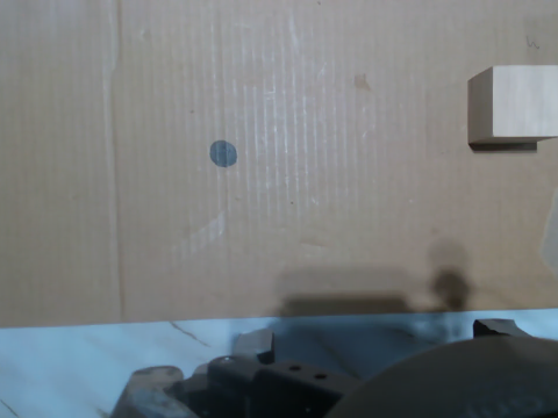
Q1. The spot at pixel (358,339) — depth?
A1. It's roughly 421 mm from the lens.

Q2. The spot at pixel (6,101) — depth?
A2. It's roughly 417 mm from the lens.

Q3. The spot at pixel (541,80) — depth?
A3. It's roughly 368 mm from the lens.

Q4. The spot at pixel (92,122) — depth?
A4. It's roughly 418 mm from the lens.

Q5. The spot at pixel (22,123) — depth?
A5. It's roughly 418 mm from the lens.

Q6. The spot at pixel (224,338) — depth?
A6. It's roughly 422 mm from the lens.

